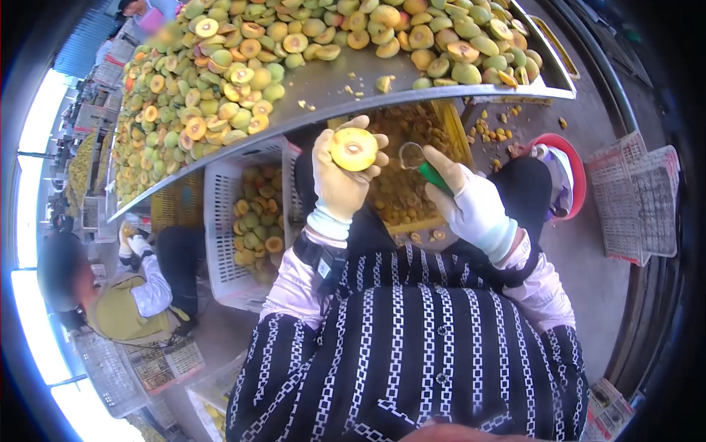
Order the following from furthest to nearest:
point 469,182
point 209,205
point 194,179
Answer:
1. point 194,179
2. point 209,205
3. point 469,182

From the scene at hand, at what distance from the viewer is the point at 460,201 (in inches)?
9.32

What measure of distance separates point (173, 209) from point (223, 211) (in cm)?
60.0

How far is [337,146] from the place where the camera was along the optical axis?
0.922ft

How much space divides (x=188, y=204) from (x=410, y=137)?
0.988m

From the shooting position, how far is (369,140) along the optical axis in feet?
0.925

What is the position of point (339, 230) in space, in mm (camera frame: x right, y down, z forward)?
(-16, 12, 329)

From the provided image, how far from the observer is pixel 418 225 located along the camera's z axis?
0.565 metres

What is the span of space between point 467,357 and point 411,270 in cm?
18.8

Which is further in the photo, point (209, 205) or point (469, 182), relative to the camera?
point (209, 205)

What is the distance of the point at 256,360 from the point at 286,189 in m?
0.468

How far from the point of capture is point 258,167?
33.07 inches

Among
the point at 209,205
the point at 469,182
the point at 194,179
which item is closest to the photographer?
the point at 469,182

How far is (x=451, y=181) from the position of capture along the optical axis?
0.234m

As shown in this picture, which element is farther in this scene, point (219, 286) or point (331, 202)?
point (219, 286)

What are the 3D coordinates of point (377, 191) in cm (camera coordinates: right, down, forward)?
(8.7, -9.6, 71.4)

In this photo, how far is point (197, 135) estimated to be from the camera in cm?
44.0

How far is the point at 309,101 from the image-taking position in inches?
18.62

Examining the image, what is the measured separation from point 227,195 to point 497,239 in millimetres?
884

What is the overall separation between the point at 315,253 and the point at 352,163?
129mm

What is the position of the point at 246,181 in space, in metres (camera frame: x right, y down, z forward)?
(-0.414, -0.162, 0.823)

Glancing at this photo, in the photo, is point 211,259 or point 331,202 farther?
point 211,259

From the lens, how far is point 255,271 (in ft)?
2.819
